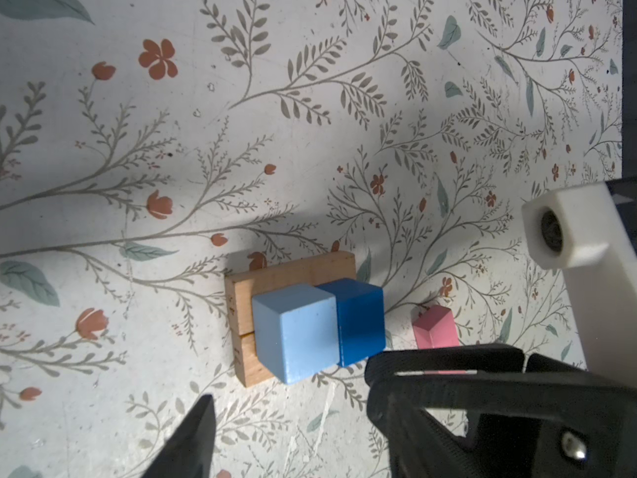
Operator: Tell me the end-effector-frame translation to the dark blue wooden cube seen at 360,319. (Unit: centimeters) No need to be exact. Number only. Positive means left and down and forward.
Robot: [-3, 2, 6]
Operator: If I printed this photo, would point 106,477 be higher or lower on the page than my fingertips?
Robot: lower
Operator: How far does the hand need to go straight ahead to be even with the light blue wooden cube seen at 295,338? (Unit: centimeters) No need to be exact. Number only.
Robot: 4
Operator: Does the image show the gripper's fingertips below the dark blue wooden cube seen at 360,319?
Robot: yes
